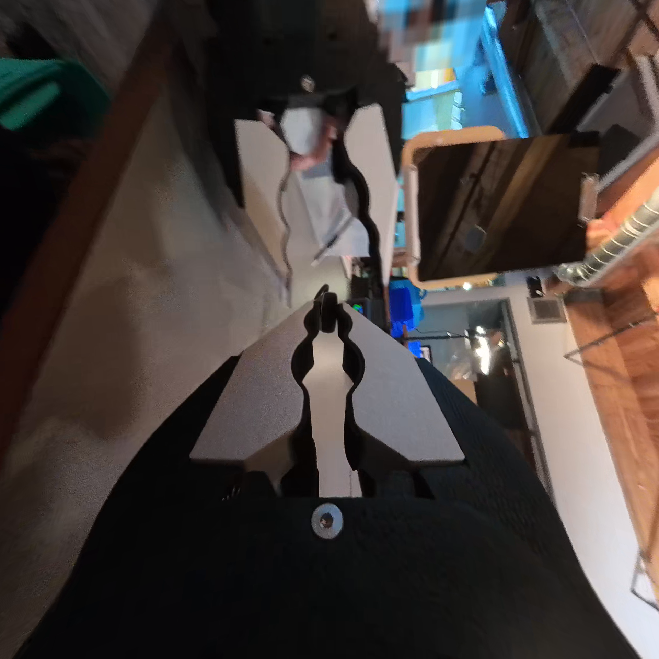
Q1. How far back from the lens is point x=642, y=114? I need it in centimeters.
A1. Approx. 59.6 centimetres

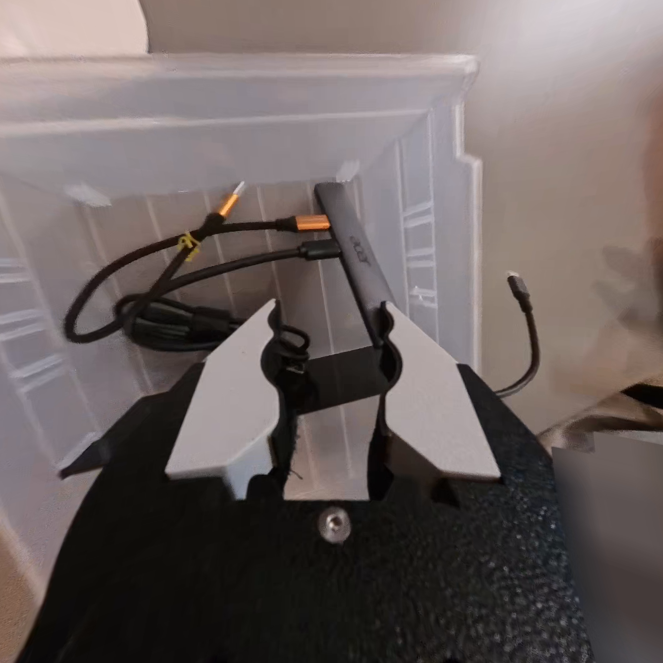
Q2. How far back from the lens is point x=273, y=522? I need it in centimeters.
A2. Approx. 5.0 centimetres

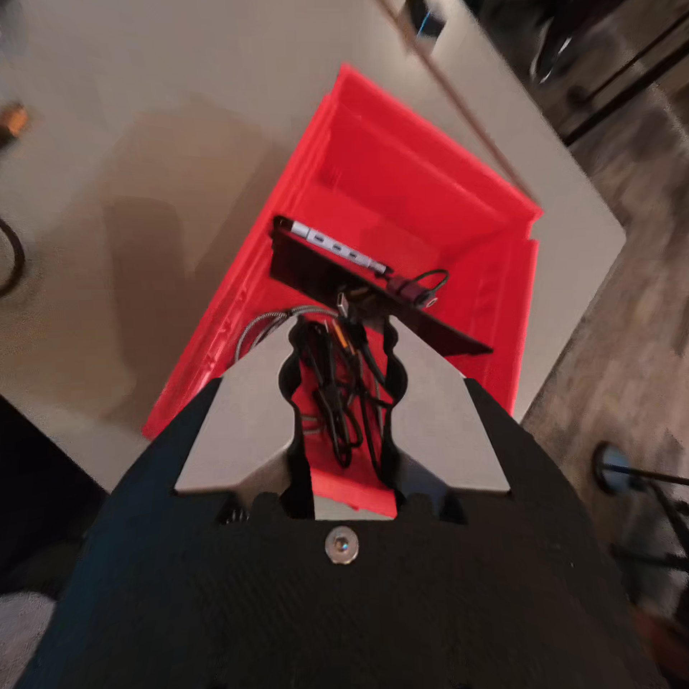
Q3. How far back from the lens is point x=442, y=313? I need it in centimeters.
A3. Approx. 32.4 centimetres

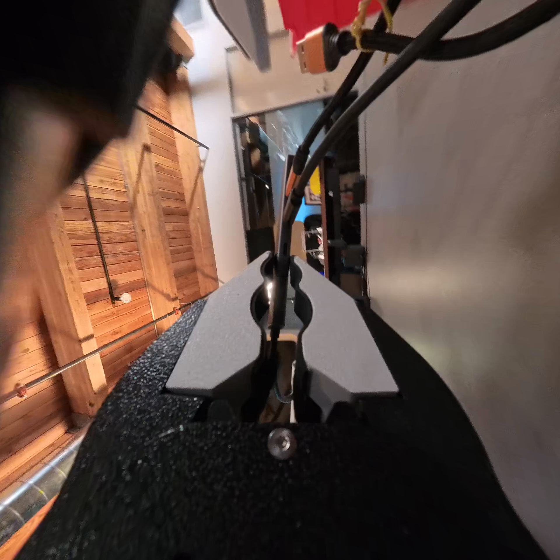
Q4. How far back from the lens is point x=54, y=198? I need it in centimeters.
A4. Approx. 7.0 centimetres

